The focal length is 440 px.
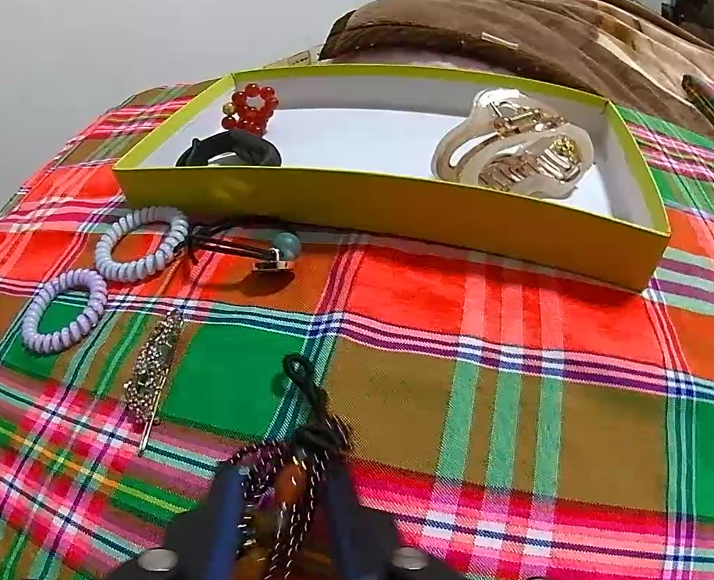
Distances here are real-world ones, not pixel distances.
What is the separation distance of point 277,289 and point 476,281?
0.081m

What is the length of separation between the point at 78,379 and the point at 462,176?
0.612 ft

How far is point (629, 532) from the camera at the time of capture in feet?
0.327

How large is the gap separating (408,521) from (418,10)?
20.82 inches

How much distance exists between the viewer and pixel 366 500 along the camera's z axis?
115mm

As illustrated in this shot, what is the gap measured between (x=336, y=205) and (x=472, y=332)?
0.080 metres

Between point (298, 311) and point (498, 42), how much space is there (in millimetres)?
390

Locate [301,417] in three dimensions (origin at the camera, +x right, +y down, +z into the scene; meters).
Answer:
(-0.017, 0.041, 0.135)

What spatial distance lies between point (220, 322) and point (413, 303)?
0.076 meters

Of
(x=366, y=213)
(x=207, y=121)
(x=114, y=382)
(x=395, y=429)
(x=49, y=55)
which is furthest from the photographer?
(x=49, y=55)

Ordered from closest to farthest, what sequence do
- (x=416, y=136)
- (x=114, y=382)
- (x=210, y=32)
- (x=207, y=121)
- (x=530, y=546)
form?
1. (x=530, y=546)
2. (x=114, y=382)
3. (x=416, y=136)
4. (x=207, y=121)
5. (x=210, y=32)

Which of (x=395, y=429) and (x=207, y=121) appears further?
(x=207, y=121)

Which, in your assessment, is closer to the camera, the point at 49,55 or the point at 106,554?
the point at 106,554

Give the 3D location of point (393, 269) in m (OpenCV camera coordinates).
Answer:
(0.015, -0.009, 0.178)

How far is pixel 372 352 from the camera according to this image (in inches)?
5.94

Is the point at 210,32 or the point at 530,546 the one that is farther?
the point at 210,32

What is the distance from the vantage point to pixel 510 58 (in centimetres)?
38.0

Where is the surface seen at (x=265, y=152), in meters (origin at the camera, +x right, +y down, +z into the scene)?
(-0.047, -0.077, 0.228)

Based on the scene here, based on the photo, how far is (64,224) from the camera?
0.237m

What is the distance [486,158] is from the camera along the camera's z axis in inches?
7.16

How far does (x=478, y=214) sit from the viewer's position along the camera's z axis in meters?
0.169

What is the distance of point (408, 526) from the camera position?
0.109 meters

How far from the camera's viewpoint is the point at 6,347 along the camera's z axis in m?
0.170
